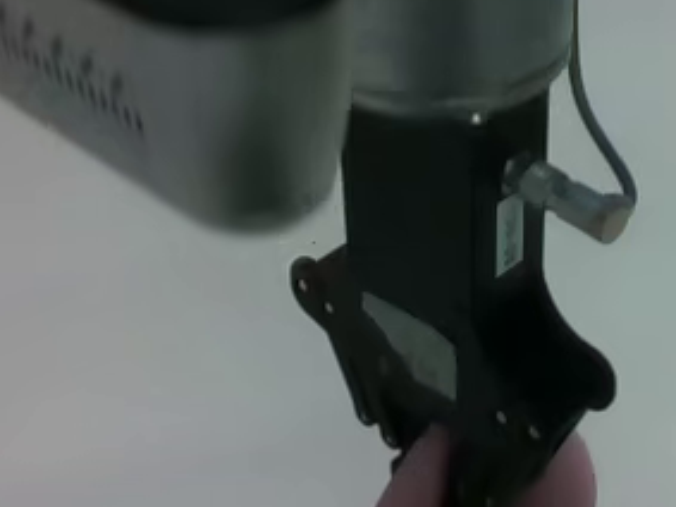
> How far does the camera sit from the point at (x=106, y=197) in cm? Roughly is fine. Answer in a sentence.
In camera coordinates, the point at (x=106, y=197) has a depth of 55 centimetres.
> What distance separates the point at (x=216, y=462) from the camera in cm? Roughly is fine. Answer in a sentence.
The point at (x=216, y=462) has a depth from the camera of 50 centimetres.
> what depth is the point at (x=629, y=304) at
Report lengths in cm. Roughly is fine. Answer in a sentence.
The point at (x=629, y=304) has a depth from the camera of 50 centimetres.
